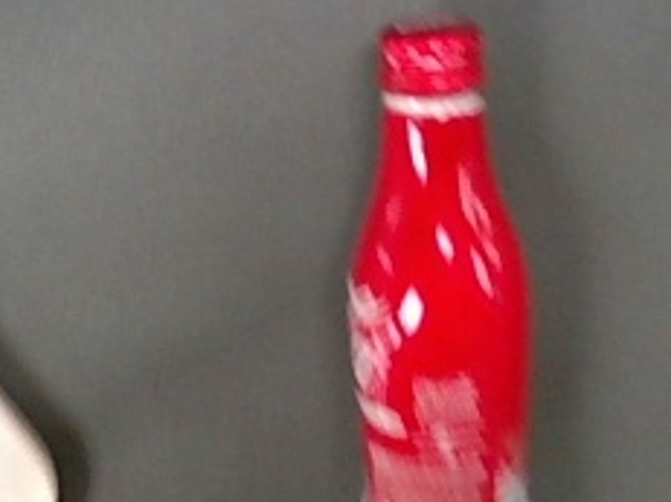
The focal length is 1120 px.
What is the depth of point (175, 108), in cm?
32.9
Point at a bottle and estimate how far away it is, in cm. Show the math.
Location: (437, 381)
Edge pixels: (350, 338), (530, 338)
Size in pixels = 530 − 350 = 180 px
Actual size ≈ 5.0 cm
Depth = focal length × actual size ÷ size in pixels = 1120 × 5.0 ÷ 180 = 31.1 cm
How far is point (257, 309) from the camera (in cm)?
34.8
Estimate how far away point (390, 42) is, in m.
0.288
